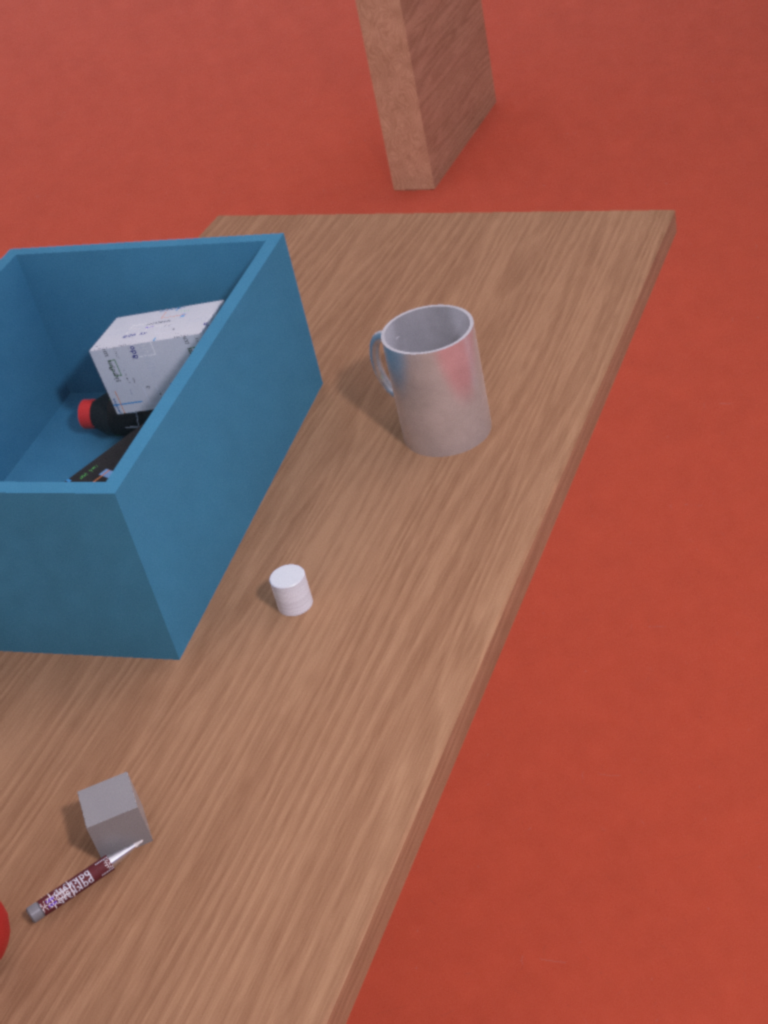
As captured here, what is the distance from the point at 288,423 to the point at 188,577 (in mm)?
250

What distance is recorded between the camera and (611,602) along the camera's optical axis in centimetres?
216.9

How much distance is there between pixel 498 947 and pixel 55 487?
37.94 inches

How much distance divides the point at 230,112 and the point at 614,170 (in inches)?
54.45

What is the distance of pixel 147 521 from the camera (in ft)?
3.475

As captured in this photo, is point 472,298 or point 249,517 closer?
point 249,517

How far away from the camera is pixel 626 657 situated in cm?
206.8

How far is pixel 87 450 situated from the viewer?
138.8 centimetres

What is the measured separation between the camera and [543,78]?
3946 mm

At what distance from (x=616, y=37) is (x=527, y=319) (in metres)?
2.969

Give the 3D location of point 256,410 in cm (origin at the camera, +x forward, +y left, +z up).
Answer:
(125.1, 11.5, 9.2)

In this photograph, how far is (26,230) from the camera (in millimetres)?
3803

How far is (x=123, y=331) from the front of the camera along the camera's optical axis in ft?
4.332

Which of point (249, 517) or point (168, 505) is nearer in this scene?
point (168, 505)

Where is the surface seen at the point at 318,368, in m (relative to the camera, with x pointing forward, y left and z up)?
(1.395, 0.066, 0.145)

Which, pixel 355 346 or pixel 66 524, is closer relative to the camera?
pixel 66 524

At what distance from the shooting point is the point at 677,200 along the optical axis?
319.6 centimetres
